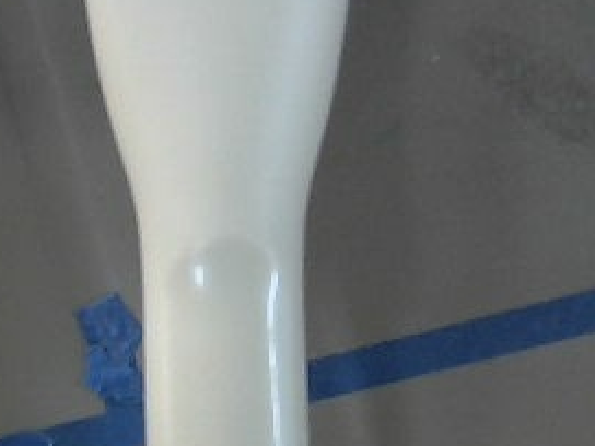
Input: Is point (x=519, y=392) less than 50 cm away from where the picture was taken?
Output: yes
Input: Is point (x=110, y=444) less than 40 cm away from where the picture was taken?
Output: yes
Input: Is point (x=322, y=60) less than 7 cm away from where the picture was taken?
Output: no
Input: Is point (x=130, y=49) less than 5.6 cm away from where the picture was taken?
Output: no
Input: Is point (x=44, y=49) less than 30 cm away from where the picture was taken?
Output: yes
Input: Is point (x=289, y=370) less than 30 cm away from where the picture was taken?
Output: yes
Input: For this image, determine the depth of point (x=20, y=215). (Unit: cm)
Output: 21.3
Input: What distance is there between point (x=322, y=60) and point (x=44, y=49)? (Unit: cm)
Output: 9.0
